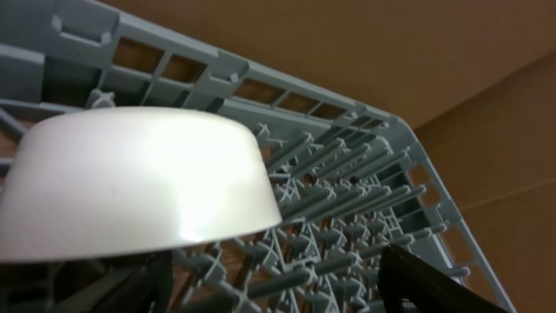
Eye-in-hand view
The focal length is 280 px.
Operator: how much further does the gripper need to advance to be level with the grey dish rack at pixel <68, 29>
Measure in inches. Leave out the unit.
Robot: 3.9
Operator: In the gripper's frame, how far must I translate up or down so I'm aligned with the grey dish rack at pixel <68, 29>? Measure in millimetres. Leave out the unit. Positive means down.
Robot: -70
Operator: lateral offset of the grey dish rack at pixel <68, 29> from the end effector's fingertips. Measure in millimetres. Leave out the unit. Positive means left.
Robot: +117
